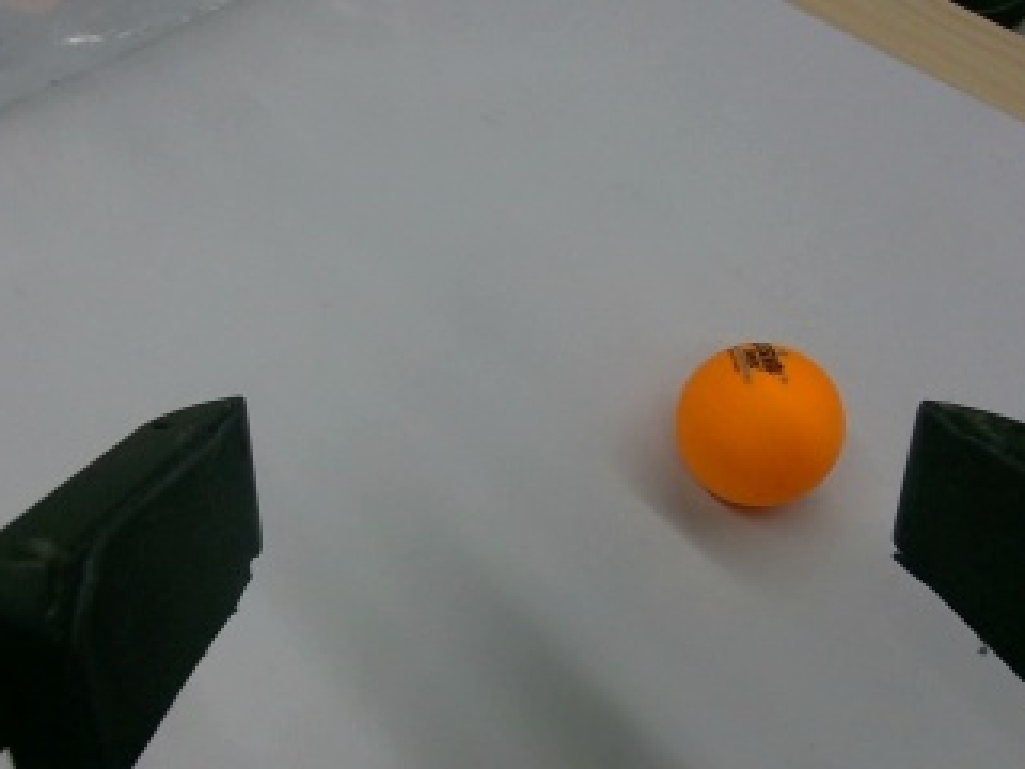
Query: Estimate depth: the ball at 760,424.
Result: 15.5 cm
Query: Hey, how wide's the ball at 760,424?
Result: 3.8 cm
